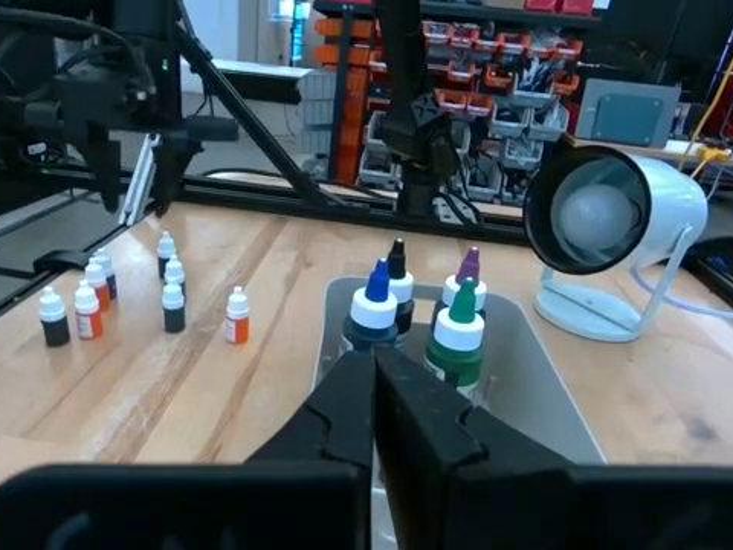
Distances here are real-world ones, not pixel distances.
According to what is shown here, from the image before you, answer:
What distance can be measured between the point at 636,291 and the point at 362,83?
2.063 meters

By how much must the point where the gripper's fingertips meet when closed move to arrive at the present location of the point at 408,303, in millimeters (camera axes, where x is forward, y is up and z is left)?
(227, 0, -27)

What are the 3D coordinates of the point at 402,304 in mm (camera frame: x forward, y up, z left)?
(333, -20, -23)

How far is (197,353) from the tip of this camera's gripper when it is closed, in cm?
31.7

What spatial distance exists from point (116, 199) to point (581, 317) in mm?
471

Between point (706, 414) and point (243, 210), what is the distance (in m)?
0.569

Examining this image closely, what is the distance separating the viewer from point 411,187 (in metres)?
0.687

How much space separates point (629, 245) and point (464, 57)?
6.097 feet

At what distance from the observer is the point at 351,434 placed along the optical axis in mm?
65

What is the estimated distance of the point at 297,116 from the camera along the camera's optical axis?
267.7cm

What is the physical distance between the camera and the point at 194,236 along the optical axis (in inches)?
23.71

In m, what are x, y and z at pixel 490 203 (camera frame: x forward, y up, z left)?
(0.807, 0.113, -0.196)

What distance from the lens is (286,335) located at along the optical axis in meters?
0.431

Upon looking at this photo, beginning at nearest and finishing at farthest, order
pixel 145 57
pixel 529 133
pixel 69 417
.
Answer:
pixel 69 417, pixel 145 57, pixel 529 133

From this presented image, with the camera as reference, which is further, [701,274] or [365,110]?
[365,110]

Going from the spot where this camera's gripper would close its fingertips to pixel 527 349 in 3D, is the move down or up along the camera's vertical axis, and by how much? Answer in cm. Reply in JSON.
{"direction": "down", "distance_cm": 3.0}

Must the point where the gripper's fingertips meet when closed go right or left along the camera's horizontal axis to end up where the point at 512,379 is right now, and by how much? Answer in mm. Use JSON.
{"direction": "right", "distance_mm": 98}

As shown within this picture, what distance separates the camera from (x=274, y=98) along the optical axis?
11.419 ft

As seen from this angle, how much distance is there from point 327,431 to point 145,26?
0.443 meters

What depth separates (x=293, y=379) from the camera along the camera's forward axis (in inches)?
14.92

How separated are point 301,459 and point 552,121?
2253 mm

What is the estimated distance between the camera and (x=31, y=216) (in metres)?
2.559

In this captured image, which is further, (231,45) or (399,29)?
(231,45)

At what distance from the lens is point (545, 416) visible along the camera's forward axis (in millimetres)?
289

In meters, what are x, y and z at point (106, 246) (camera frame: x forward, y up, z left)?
(0.545, 0.033, 0.300)

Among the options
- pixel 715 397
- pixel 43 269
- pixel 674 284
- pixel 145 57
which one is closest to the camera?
pixel 145 57
